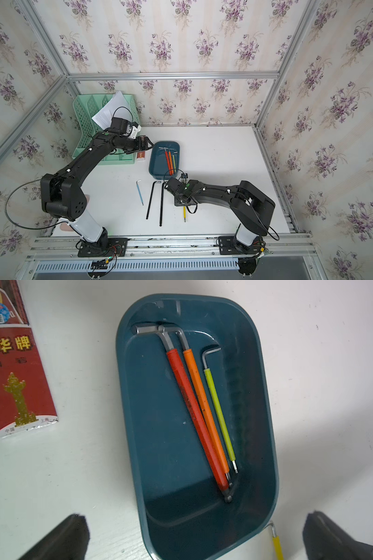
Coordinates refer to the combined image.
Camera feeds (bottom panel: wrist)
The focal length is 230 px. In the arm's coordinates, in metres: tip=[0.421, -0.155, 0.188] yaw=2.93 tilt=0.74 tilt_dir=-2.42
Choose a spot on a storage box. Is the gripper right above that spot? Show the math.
Storage box: pixel (264, 404)
Spot straight below the gripper: (132, 469)
Error right in the image ≈ 0.156 m
Error up in the image ≈ 0.056 m
Image right, in the arm's axes = (cos(yaw), sin(yaw)) = (cos(2.93), sin(2.93)) = (-0.978, 0.210)
Image up, in the arm's axes = (-sin(yaw), cos(yaw)) = (-0.210, -0.978)
Move = error right * image right + error up * image up = 0.156 * (-0.978, 0.210) + 0.056 * (-0.210, -0.978) = (-0.164, -0.022) m
Goal = tip + move = (0.421, -0.155) + (-0.164, -0.022) = (0.257, -0.177) m
Distance to move = sqrt((-0.164)^2 + (-0.022)^2) = 0.165 m
Lined up (within 0.02 m)? 0.165 >= 0.02, so no
